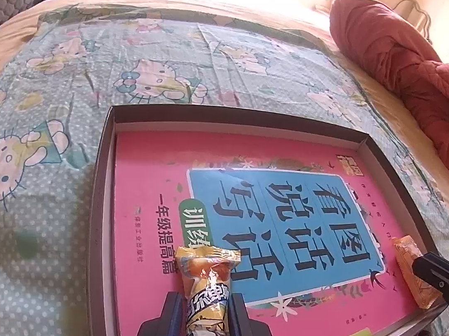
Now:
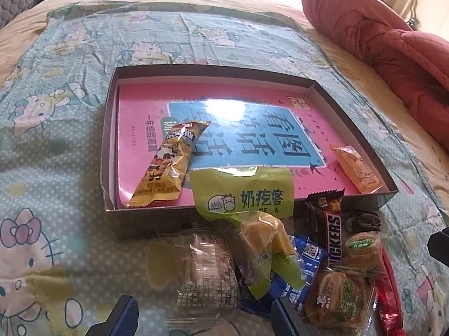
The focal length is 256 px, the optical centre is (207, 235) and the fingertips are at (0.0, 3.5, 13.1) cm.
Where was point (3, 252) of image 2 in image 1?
out of view
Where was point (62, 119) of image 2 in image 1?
[31, 193]
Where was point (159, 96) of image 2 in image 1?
[174, 155]
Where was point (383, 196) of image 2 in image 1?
[440, 310]
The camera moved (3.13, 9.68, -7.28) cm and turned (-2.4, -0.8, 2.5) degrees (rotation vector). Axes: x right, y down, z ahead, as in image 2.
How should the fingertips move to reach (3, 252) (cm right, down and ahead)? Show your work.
Match in image 1: out of view, so can't triangulate
Depth by eye ≈ 14.9 cm
Right of the camera ≈ -15.6 cm
Down from the camera ≈ 1.4 cm
Offset = (right, down, depth) - fingertips = (-15.6, 1.4, 14.9) - (0.0, 3.5, 13.1) = (-15.6, -2.1, 1.8) cm
Would the fingertips close on that exact spot? no
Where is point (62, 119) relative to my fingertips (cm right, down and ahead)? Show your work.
Match in image 1: (31, 193)
Lens distortion: too large to triangulate
Depth by eye ≈ 23.0 cm
Right of the camera ≈ -16.2 cm
Down from the camera ≈ -13.0 cm
Offset = (right, down, depth) - fingertips = (-16.2, -13.0, 23.0) - (0.0, 3.5, 13.1) = (-16.2, -16.5, 9.9) cm
Would the fingertips close on that exact spot? no
